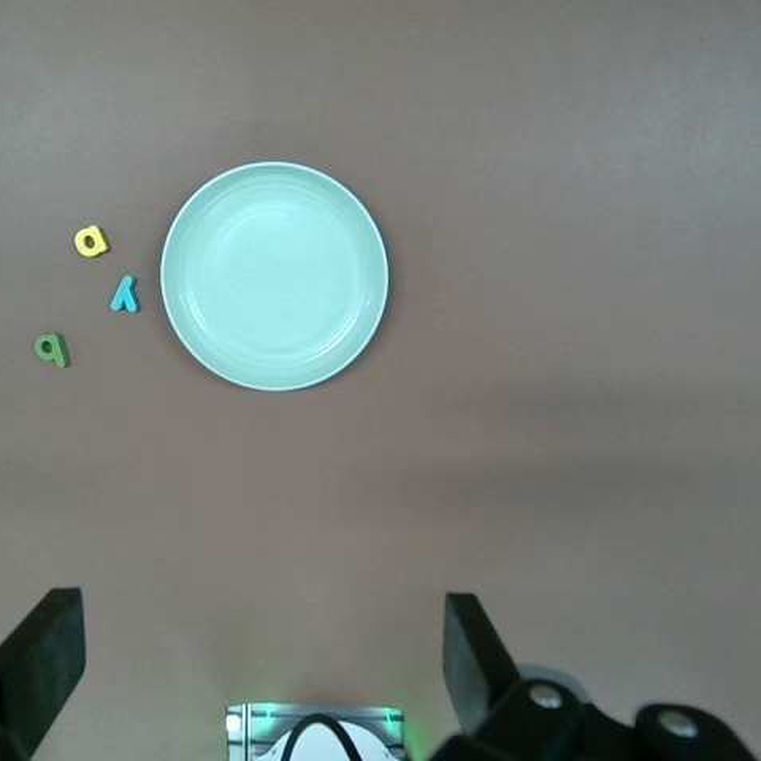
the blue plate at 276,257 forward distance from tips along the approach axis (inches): 16
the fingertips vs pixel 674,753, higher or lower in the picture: higher
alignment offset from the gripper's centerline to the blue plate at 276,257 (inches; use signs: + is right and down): (-1, -5)
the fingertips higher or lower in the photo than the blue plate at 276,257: lower
